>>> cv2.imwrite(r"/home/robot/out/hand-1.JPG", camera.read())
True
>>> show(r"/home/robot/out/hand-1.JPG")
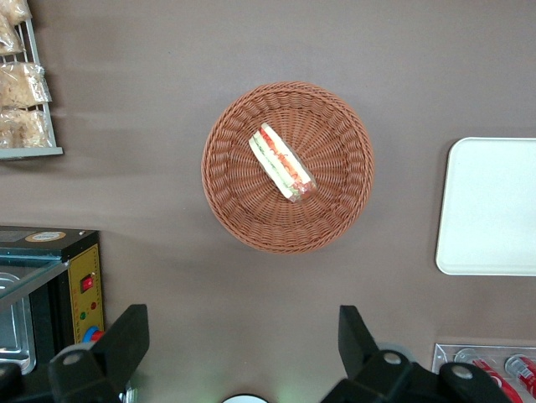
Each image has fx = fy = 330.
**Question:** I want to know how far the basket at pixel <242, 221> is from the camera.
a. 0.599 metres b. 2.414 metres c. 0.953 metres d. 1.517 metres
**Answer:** a.

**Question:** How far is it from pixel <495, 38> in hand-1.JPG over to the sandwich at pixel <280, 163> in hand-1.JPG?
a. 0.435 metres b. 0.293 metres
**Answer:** a.

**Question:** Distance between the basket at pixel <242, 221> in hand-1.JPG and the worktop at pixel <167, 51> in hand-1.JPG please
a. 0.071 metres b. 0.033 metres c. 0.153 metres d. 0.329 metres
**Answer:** d.

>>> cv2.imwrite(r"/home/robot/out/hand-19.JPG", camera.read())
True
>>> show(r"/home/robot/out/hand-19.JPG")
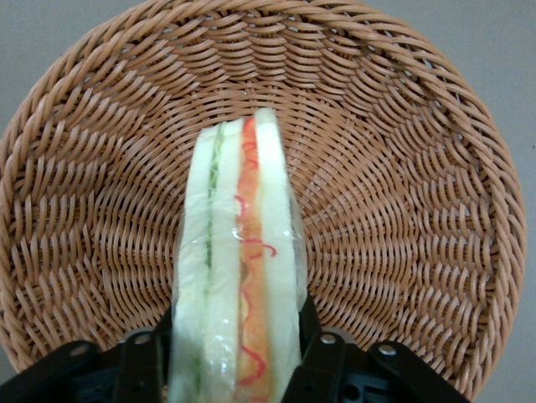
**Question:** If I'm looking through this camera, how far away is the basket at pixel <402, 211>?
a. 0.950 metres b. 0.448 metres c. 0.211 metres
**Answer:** c.

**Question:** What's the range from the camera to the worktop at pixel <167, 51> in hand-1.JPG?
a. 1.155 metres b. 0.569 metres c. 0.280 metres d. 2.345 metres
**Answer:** b.

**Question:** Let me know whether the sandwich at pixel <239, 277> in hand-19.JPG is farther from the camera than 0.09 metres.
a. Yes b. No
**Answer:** a.

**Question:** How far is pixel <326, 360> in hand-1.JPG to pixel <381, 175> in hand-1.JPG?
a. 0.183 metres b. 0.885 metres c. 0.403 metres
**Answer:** c.

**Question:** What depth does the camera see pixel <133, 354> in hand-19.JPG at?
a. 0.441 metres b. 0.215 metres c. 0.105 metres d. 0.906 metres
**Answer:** c.

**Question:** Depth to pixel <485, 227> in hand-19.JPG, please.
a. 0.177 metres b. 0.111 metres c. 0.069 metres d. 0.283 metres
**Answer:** a.

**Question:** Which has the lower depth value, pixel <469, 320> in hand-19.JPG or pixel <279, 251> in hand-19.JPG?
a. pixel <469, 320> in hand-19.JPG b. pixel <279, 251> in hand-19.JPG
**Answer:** b.

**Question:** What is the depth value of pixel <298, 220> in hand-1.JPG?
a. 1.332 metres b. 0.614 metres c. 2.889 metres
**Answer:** b.

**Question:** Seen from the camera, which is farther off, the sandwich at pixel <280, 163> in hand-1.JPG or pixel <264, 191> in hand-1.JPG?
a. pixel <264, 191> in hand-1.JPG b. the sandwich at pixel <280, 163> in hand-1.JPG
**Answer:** a.

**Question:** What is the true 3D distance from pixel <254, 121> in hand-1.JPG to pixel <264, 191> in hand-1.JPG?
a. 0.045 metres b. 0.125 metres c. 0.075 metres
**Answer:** b.

